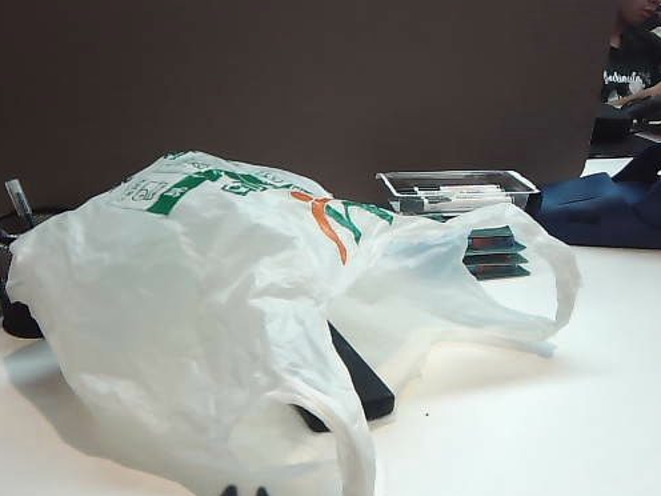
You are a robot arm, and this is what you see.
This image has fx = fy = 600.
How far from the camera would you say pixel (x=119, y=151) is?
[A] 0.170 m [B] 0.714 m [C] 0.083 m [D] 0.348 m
B
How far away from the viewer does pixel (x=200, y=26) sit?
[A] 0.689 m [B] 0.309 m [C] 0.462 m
A
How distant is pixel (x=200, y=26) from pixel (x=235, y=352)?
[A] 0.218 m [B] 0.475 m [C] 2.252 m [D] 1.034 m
B
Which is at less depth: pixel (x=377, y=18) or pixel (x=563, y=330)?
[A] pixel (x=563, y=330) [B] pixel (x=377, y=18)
A
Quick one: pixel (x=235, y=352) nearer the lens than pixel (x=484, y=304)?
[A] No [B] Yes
B
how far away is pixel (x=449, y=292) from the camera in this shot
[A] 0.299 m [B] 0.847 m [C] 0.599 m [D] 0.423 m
C
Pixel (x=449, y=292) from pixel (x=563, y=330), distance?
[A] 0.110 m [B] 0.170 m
A
